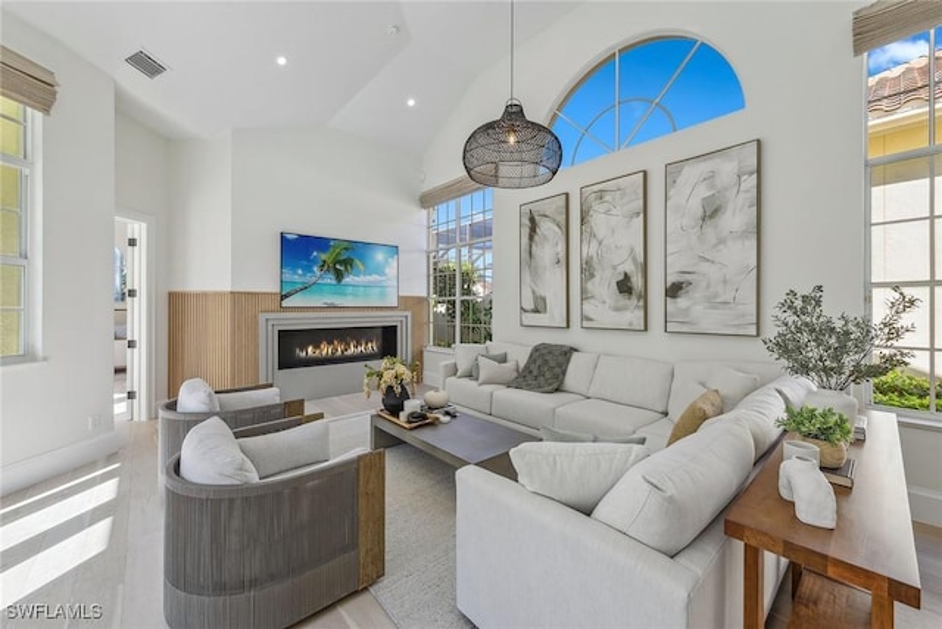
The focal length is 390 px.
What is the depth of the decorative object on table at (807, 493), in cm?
111.5
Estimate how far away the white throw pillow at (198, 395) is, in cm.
253.7
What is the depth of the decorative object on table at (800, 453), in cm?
139.8
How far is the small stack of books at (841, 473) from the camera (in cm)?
136.4
